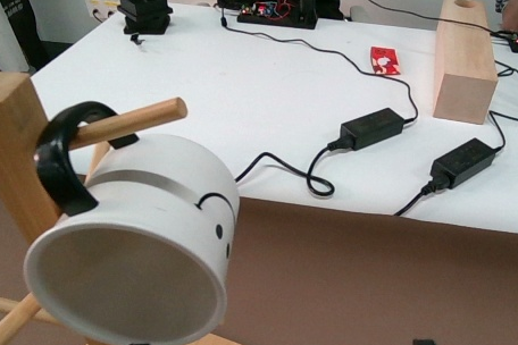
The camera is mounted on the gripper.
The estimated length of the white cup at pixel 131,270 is 11.9cm.
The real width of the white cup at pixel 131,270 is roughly 7.9cm.
